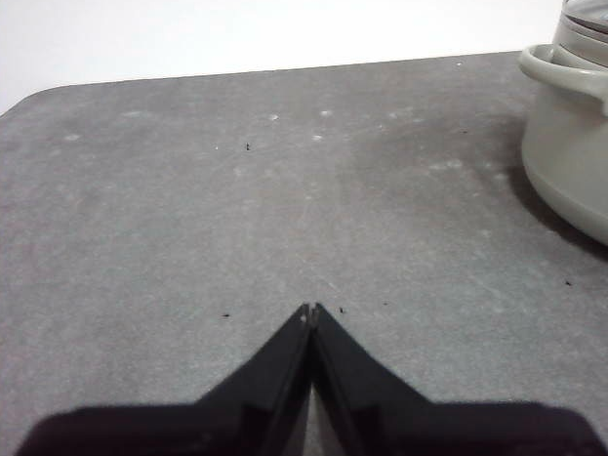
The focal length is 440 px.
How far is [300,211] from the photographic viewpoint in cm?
36.5

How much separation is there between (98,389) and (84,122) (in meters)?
0.420

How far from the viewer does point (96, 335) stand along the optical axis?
26.7cm

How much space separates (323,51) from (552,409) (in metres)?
0.707

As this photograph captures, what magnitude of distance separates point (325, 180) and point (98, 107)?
1.222 feet

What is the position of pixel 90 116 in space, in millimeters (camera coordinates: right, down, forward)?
(-273, -142, 574)

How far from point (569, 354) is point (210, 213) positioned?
269mm

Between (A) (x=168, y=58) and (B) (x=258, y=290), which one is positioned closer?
(B) (x=258, y=290)

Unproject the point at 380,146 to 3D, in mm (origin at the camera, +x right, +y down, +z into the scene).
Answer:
(78, -84, 456)

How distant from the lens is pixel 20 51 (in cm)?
65.8

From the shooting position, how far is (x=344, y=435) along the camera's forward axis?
0.078 metres

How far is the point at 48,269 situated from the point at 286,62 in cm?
50.3

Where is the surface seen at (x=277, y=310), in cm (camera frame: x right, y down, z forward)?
(-1.6, 5.2, 27.5)

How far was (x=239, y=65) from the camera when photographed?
698 millimetres

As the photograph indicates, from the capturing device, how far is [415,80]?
61.8cm

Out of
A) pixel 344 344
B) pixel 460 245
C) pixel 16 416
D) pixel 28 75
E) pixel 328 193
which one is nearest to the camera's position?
pixel 344 344

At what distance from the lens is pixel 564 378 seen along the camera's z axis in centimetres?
22.6

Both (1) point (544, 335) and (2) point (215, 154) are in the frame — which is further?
(2) point (215, 154)

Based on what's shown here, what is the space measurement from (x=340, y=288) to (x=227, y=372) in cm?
8.9

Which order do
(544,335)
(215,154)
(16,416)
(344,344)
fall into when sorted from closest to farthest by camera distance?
(344,344), (16,416), (544,335), (215,154)

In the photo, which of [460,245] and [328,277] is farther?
[460,245]

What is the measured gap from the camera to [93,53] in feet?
2.197

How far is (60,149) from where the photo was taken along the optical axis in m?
0.492
